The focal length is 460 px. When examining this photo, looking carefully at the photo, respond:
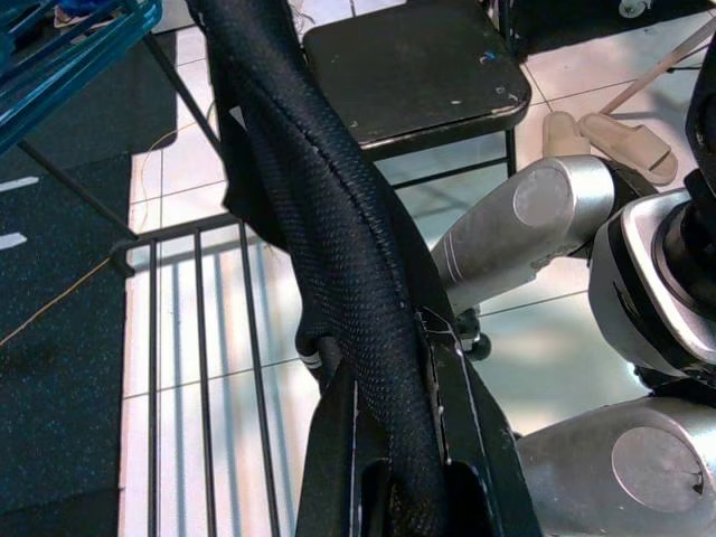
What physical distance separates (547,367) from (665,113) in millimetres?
765

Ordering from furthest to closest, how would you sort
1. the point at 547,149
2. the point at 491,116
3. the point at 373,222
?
the point at 547,149
the point at 491,116
the point at 373,222

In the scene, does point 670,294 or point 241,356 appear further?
point 241,356

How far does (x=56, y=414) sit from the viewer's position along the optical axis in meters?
0.938

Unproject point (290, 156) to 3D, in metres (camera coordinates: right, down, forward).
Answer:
(-0.011, -0.018, 0.072)

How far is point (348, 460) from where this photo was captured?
0.212ft

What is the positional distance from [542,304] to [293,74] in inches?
35.13

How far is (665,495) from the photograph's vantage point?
11.10 inches

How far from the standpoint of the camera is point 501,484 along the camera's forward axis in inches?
2.43

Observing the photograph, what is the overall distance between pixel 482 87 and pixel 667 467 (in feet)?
2.177

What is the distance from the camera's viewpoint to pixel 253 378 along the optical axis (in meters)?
0.908

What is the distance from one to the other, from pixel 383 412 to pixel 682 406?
12.44 inches

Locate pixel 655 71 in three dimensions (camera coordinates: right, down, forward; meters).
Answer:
(0.670, -0.446, 1.030)

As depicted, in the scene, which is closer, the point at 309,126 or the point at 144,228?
the point at 309,126

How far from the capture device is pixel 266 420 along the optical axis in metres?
0.849

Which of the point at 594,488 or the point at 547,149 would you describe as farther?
the point at 547,149

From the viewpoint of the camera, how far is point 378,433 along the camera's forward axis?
0.068 meters

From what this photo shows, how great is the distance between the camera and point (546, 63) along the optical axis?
4.189 feet

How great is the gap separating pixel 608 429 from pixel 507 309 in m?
0.582

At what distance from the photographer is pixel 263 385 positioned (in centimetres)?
89.8

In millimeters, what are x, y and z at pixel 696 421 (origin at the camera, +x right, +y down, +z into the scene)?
(211, 97, 285)

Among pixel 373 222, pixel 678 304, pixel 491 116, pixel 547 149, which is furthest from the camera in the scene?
pixel 547 149
